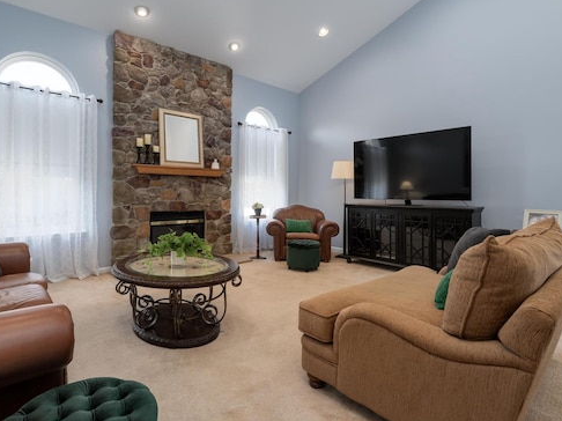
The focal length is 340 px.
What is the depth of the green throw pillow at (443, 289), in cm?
176.7
